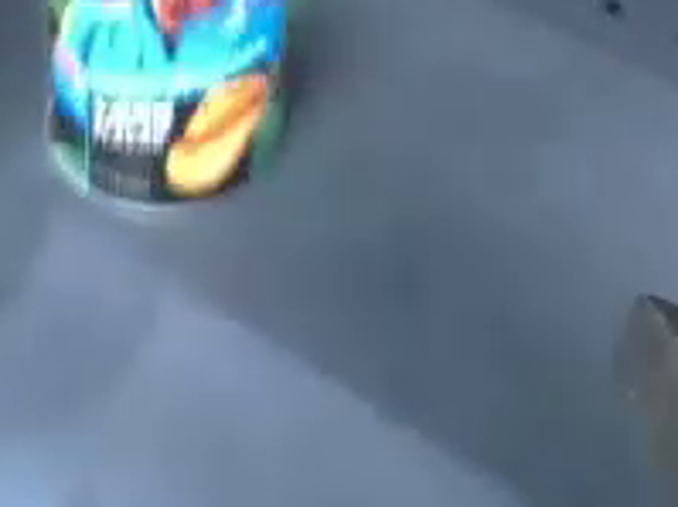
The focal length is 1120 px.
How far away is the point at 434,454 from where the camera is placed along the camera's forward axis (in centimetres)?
27.8

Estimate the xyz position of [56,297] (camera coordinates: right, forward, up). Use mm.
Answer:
(-73, 284, -11)

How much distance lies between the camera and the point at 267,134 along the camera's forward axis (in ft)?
0.982

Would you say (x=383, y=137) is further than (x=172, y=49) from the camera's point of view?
Yes

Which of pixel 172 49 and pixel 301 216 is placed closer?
pixel 172 49

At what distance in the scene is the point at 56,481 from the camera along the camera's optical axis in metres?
0.253

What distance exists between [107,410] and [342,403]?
0.190 ft

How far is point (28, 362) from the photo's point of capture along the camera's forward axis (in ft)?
0.889

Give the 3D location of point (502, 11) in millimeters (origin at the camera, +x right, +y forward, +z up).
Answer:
(47, 379, 74)

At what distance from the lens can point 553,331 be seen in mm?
307

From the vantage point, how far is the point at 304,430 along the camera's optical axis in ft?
0.902

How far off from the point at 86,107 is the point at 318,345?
0.083 metres

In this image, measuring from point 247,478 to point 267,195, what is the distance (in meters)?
0.087

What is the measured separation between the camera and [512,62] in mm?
365

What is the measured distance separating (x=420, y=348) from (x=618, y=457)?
5.3cm

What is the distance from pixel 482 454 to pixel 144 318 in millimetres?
89

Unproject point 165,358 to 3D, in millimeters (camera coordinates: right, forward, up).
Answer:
(-44, 279, -27)

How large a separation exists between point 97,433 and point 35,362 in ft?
0.083

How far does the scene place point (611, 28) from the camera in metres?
0.371

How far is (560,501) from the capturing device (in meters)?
0.277

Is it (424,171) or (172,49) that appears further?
(424,171)
